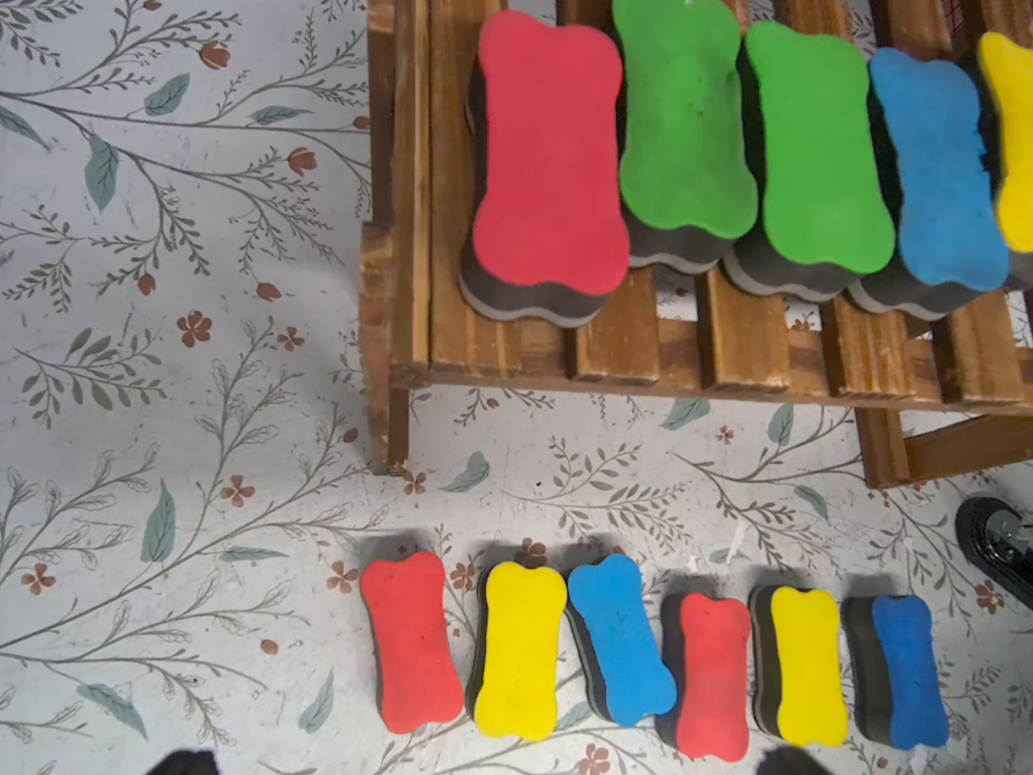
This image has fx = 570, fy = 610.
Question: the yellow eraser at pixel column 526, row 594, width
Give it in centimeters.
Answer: 3.4 centimeters

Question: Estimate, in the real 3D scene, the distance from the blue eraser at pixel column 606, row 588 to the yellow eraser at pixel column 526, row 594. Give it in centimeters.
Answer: 4.0 centimeters

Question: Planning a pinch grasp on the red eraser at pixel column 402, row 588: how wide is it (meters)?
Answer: 0.031 meters

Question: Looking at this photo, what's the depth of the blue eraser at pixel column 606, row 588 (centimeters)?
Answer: 27.3 centimeters

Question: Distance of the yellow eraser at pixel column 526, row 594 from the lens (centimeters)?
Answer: 26.5 centimeters

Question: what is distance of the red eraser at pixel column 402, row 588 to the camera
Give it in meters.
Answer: 0.254 meters

